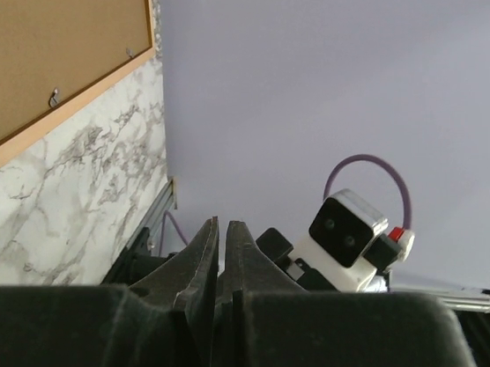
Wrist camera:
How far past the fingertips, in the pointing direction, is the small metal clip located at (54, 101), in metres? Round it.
0.19
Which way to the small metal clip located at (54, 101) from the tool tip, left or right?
left
